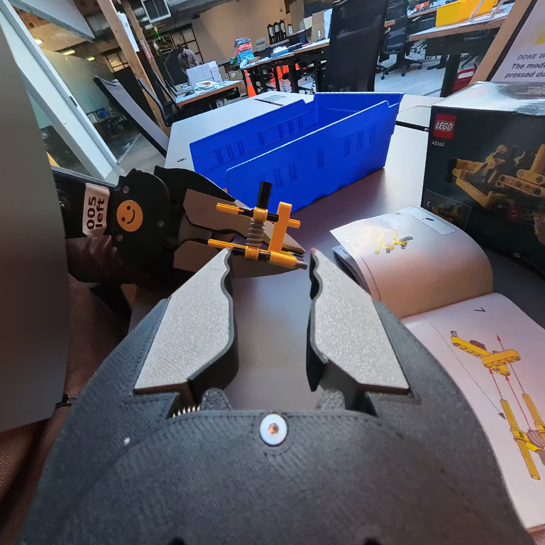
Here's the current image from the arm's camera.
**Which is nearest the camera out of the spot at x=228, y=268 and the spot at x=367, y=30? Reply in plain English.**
The spot at x=228, y=268.

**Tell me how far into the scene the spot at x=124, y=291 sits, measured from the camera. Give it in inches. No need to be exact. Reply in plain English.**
About 14 inches from the camera.

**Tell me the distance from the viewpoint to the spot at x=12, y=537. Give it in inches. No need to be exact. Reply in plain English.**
I'd say 6 inches.

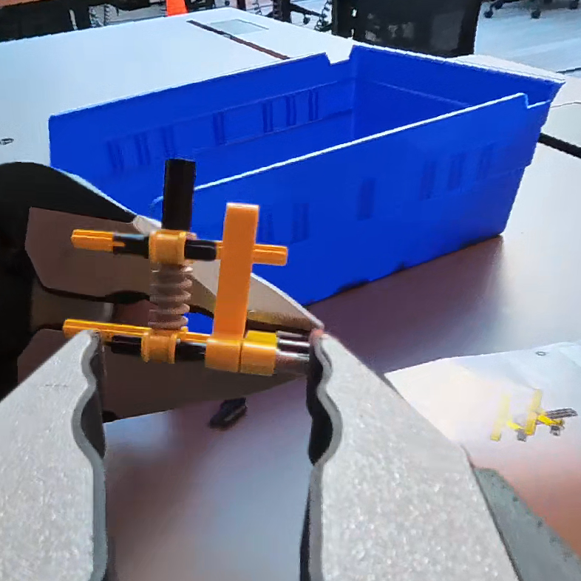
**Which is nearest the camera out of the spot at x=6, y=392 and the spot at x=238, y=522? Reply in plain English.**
The spot at x=6, y=392.

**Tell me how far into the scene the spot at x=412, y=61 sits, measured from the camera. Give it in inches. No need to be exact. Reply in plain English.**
About 20 inches from the camera.

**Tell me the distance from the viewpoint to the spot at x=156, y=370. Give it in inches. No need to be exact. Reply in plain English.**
I'd say 7 inches.

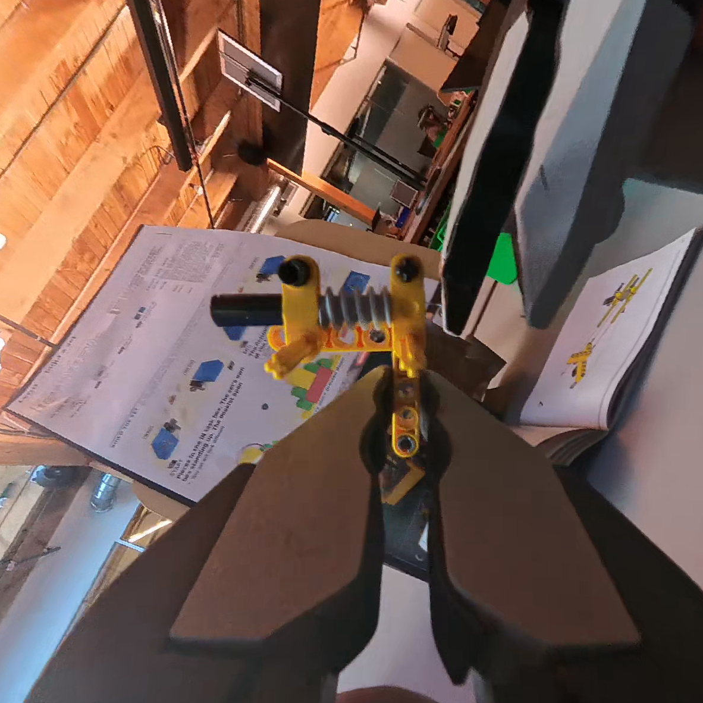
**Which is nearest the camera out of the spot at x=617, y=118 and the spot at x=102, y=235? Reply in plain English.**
The spot at x=617, y=118.

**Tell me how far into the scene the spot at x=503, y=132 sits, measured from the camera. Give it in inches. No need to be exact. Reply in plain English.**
About 6 inches from the camera.

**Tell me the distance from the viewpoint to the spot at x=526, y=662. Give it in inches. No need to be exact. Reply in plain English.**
I'd say 2 inches.

